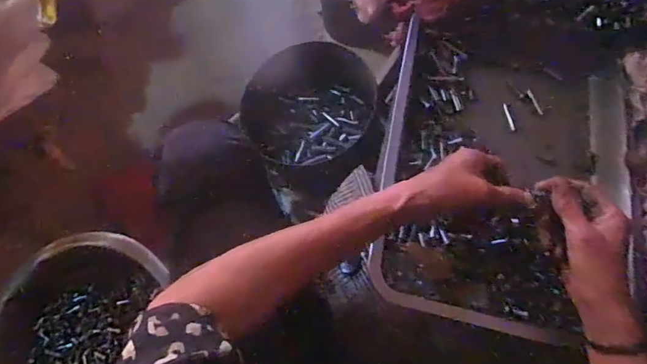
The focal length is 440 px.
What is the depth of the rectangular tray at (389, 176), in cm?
52.5
